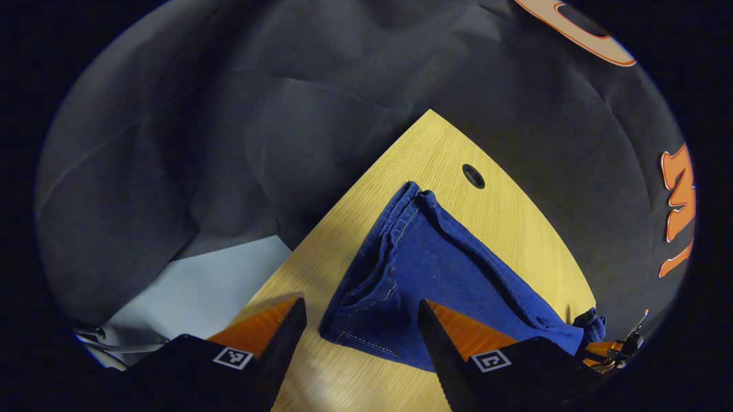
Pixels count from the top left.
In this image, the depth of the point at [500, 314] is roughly 19 cm.
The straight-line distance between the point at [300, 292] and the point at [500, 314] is 22 cm.
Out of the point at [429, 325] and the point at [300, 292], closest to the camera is the point at [429, 325].
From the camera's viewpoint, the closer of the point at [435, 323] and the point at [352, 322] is the point at [435, 323].
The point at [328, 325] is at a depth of 14 cm.
